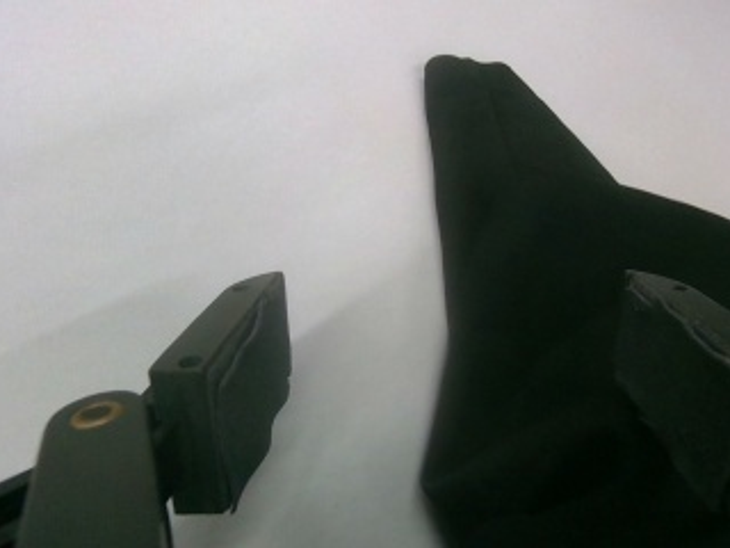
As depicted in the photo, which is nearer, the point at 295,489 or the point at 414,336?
the point at 295,489

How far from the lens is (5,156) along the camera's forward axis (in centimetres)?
13.4

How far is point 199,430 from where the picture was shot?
6.8cm

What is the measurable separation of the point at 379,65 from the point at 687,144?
0.15 m

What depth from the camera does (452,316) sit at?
14.2 centimetres

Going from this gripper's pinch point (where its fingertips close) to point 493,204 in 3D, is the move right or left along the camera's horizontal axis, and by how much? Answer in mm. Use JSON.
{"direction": "right", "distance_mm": 28}

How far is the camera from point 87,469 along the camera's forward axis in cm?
5.7

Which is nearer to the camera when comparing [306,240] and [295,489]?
[295,489]

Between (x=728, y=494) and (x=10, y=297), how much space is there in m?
0.14

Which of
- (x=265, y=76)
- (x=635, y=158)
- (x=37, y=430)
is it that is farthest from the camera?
(x=635, y=158)

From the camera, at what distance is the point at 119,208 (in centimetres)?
13.5

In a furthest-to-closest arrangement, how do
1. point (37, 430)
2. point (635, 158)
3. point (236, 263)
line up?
point (635, 158) > point (236, 263) > point (37, 430)

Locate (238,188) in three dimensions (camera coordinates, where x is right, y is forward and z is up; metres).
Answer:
(-0.036, 0.147, 0.025)

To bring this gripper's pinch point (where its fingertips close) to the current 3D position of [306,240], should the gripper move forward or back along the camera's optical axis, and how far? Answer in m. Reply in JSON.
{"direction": "forward", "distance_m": 0.032}

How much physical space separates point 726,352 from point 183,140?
143 mm

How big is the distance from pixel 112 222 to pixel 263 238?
0.124 feet

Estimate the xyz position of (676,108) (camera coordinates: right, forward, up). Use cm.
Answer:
(15.7, 23.7, 8.4)

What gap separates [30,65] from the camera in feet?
0.49

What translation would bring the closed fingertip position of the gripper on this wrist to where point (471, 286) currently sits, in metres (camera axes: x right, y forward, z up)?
(0.015, 0.040, 0.004)

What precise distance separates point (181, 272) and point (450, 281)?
0.250 ft

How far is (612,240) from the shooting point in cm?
17.9

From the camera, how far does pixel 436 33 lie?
8.29 inches

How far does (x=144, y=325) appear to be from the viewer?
12.2cm

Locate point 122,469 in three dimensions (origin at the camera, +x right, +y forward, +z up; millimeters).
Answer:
(-27, 57, -22)

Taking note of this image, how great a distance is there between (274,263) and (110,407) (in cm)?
7.4

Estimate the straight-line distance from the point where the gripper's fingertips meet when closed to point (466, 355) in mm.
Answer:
28

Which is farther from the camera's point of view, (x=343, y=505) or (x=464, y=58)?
(x=464, y=58)
